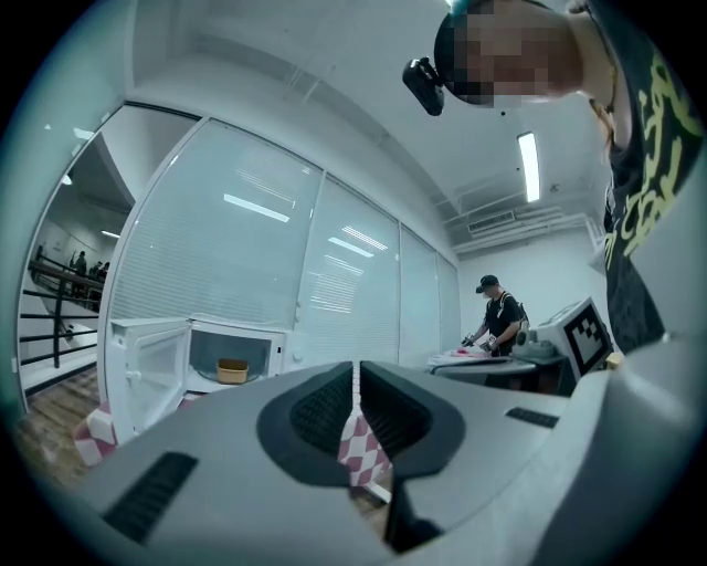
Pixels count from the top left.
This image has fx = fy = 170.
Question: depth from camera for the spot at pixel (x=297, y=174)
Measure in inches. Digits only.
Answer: 42.4

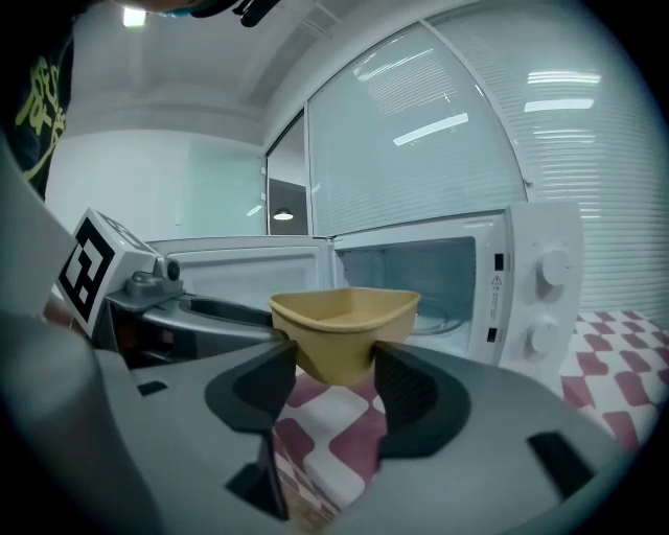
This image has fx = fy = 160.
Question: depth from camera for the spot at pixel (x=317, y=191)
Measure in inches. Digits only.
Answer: 36.3

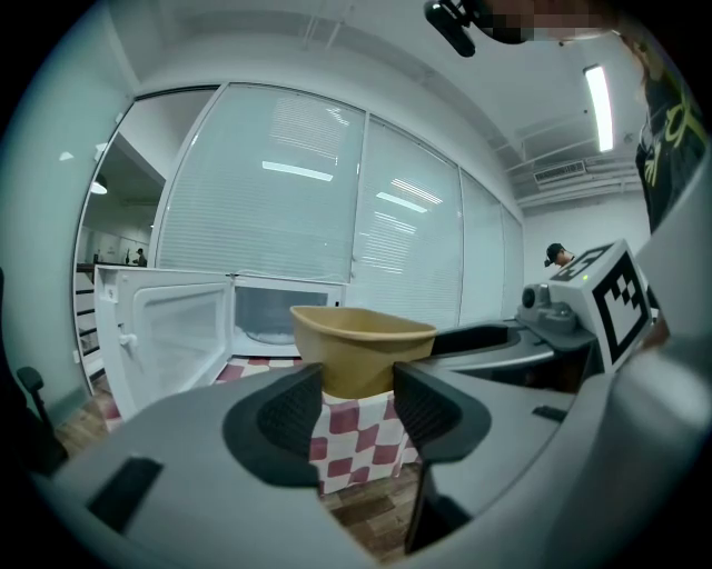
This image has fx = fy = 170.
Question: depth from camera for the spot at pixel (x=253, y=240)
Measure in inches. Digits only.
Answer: 27.2

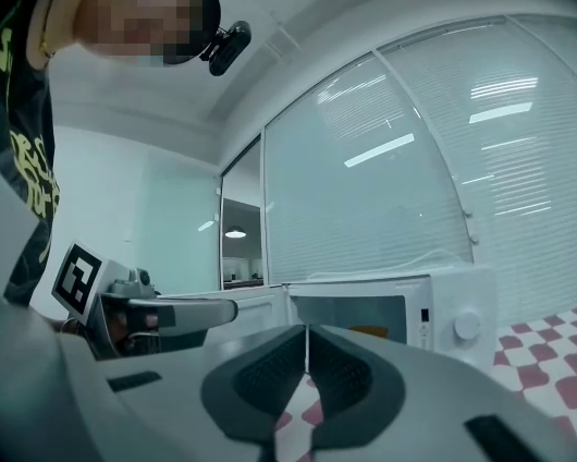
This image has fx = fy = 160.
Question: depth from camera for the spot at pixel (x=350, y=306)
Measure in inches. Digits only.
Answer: 21.2

